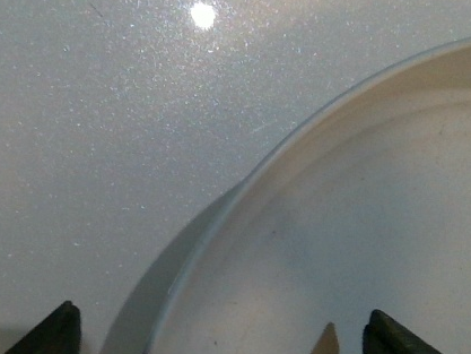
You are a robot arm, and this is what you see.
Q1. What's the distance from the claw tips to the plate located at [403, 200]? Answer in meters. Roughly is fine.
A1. The plate located at [403, 200] is 0.06 metres away.

